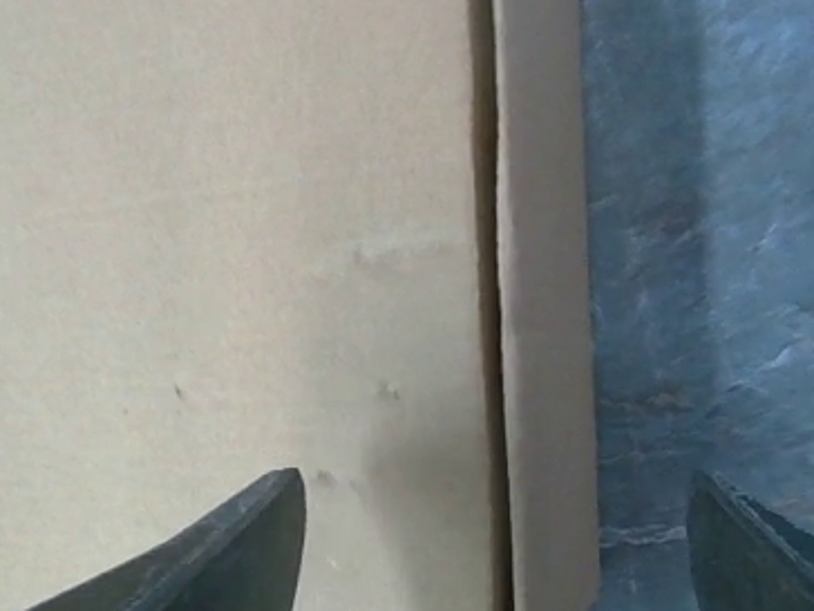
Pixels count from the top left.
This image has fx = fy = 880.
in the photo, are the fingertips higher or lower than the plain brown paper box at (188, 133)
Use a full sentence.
The fingertips are lower in the photo.
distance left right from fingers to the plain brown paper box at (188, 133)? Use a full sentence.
The lateral shift required before the jaws line up with the plain brown paper box is 62 mm to the left.
